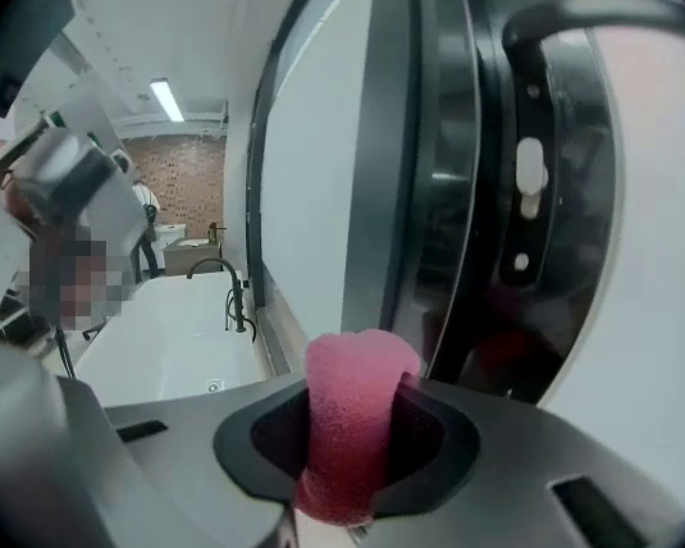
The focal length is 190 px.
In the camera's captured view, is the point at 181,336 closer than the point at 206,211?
Yes

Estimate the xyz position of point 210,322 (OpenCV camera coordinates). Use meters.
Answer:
(-0.934, 0.339, 1.210)

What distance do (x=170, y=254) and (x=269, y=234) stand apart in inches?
34.33

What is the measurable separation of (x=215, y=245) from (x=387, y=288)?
1739 mm

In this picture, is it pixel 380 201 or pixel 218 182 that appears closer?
pixel 380 201

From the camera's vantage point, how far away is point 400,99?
10.9cm

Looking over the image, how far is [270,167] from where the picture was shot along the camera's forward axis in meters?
1.08

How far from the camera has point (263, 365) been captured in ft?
3.88

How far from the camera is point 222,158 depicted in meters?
2.74

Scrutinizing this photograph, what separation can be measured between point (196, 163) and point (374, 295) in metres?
3.94

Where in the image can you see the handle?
[603, 13]

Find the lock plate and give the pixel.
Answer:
(524, 182)

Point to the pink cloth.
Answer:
(352, 419)

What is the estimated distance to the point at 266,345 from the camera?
4.190 feet

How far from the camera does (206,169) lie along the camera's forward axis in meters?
2.69

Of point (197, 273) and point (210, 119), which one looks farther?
point (210, 119)

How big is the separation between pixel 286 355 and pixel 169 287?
0.95 metres

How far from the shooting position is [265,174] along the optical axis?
122.9cm

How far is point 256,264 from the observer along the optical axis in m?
1.61

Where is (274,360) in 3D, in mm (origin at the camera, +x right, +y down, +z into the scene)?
(-433, 548, 1142)
